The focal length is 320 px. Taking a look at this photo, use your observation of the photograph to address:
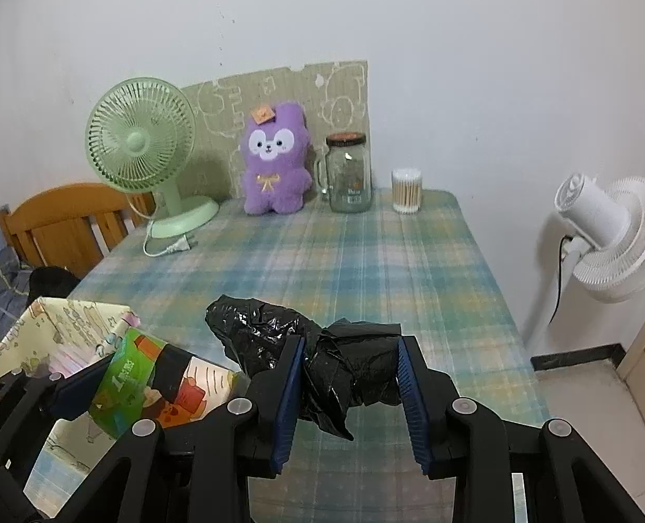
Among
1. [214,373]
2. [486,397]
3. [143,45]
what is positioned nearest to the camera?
[214,373]

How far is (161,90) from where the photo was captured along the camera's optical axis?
44.0cm

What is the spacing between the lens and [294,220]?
0.586 metres

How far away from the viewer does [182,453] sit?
2.55 inches

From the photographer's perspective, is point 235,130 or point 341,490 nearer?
point 341,490

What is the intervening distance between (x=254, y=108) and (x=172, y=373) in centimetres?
61.9

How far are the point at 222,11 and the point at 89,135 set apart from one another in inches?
14.23

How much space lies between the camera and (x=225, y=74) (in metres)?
0.575

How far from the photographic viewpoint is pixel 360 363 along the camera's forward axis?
108 mm

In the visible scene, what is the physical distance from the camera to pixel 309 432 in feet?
0.802

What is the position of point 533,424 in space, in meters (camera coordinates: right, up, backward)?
(0.179, -0.142, -0.208)

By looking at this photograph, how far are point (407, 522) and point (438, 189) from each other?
62.8 centimetres

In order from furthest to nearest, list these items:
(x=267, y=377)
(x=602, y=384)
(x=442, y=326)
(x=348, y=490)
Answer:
(x=602, y=384) → (x=442, y=326) → (x=348, y=490) → (x=267, y=377)

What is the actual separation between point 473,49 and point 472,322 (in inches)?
20.84

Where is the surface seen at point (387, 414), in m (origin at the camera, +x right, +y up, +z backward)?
(0.053, -0.131, -0.250)

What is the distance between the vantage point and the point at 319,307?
0.380m

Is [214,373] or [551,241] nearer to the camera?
[214,373]

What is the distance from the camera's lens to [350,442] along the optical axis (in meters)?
0.232

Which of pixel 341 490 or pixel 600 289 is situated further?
pixel 600 289

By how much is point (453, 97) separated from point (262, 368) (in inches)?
24.74

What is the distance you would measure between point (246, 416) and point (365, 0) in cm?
67.0

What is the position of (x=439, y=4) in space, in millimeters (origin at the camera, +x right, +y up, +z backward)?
(211, 498, -443)

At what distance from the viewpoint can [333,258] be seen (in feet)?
1.530
